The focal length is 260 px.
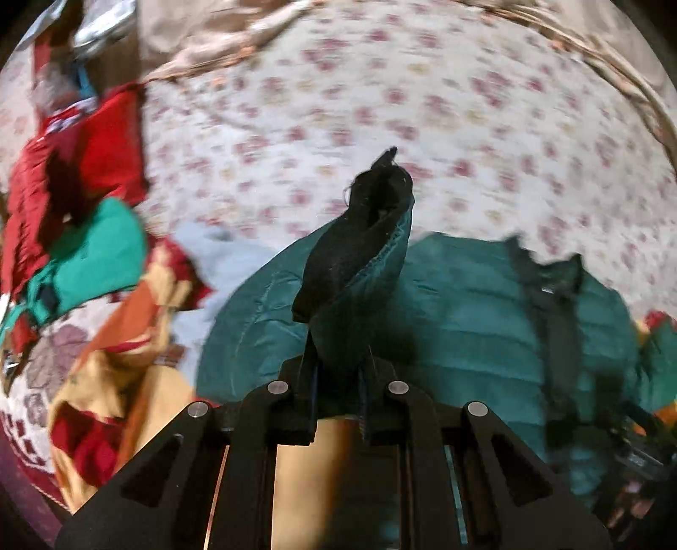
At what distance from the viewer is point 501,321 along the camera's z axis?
256 mm

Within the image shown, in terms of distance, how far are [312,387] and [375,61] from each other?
0.403m

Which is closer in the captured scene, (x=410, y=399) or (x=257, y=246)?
(x=410, y=399)

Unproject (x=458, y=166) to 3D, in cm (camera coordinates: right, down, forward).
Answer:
(16.9, -15.2, 30.6)

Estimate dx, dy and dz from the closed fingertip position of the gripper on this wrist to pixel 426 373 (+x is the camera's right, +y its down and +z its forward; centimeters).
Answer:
(8.7, 5.7, 9.7)

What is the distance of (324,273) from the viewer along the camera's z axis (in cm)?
8.4

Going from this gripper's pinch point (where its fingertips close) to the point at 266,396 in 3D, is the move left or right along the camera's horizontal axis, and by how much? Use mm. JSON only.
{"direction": "left", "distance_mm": 21}

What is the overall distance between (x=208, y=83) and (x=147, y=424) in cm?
53.8

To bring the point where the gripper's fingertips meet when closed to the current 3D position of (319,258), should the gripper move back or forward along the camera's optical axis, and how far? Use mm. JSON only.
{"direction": "back", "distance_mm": 42}

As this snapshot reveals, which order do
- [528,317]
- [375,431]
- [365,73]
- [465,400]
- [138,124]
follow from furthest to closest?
[138,124] > [365,73] > [528,317] > [465,400] > [375,431]

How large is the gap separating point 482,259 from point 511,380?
147mm

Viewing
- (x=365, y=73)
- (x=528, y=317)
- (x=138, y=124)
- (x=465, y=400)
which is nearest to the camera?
(x=465, y=400)

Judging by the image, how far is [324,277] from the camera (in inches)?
3.30

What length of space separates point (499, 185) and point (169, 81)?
0.637 meters

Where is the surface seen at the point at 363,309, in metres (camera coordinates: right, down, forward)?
(0.009, 0.010, 0.082)

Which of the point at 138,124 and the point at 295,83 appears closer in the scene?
the point at 295,83

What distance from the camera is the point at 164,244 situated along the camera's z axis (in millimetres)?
331

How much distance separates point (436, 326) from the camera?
0.264 meters

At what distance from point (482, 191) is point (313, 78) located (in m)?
0.299

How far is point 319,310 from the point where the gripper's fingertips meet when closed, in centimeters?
5.6

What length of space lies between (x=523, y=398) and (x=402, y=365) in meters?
0.150

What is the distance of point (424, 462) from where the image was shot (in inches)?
1.87

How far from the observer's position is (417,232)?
338 millimetres

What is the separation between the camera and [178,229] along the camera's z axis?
1.127ft

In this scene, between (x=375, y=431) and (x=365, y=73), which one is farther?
(x=365, y=73)

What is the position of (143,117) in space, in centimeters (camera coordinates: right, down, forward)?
(-42.2, -35.2, 37.6)

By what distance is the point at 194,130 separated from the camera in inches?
14.86
